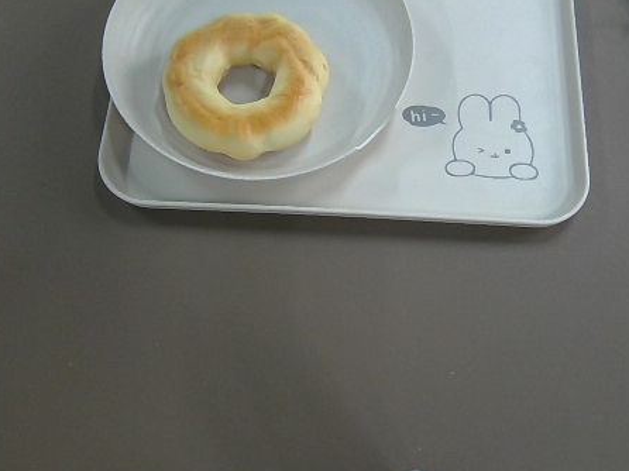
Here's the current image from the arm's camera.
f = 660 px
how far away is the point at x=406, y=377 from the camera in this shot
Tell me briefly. In camera coordinates, the point at x=406, y=377 has a depth of 14.6 in.
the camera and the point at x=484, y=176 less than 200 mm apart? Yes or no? No.
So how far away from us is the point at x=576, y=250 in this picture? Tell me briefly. Relative to the camera, the point at x=576, y=250 sits at a depth of 15.6 in.
